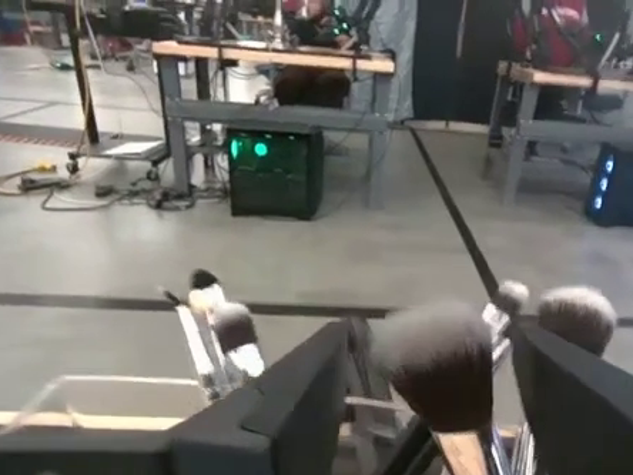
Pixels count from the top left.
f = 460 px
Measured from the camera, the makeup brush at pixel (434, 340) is 4.5in away.
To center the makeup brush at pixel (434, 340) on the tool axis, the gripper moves 0.0in to the right and 0.1in down.
